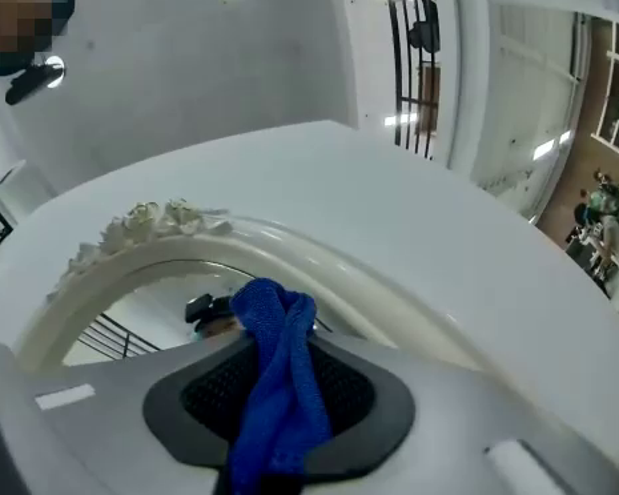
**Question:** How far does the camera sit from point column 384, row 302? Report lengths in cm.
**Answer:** 12.5cm

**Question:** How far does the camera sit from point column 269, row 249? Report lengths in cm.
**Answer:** 16.9cm

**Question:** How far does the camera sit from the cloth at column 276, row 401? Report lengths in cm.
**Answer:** 8.0cm

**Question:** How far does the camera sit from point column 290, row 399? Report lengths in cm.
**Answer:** 8.2cm

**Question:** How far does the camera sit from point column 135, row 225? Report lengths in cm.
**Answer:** 20.4cm

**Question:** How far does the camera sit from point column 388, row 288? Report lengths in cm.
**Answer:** 13.2cm

